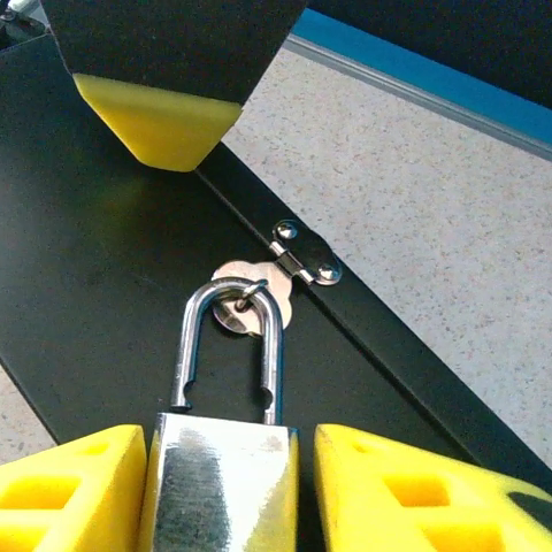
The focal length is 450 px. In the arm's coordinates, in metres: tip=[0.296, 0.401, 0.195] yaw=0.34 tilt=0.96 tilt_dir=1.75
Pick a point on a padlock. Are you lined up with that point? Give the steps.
Padlock: pixel (223, 489)
Spot straight below the gripper: (229, 447)
Offset right in the image ≈ -0.004 m
Offset up in the image ≈ -0.008 m
Image right, in the arm's axes = (cos(yaw), sin(yaw)) = (cos(0.34), sin(0.34)) = (0.943, 0.333)
Image up, in the arm's axes = (-sin(yaw), cos(yaw)) = (-0.333, 0.943)
Move = offset right × image right + offset up × image up = -0.004 × (0.943, 0.333) + (-0.008) × (-0.333, 0.943) = (-0.001, -0.009) m
New position = tip + move = (0.296, 0.401) + (-0.001, -0.009) = (0.295, 0.392) m
Distance to move = √((-0.001)² + (-0.009)²) = 0.009 m
Lined up (within 0.02 m)? 0.009 < 0.02, so yes
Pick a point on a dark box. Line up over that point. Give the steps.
Dark box: pixel (27, 220)
Spot straight below the gripper: (229, 447)
Offset right in the image ≈ -0.051 m
Offset up in the image ≈ 0.055 m
Image right, in the arm's axes = (cos(yaw), sin(yaw)) = (cos(0.34), sin(0.34)) = (0.943, 0.333)
Image up, in the arm's axes = (-sin(yaw), cos(yaw)) = (-0.333, 0.943)
Move = offset right × image right + offset up × image up = -0.051 × (0.943, 0.333) + 0.055 × (-0.333, 0.943) = (-0.066, 0.035) m
New position = tip + move = (0.296, 0.401) + (-0.066, 0.035) = (0.230, 0.436) m
Distance to move = √((-0.066)² + 0.035²) = 0.075 m
Lined up already (within 0.02 m)? 0.075 ≥ 0.02, so no
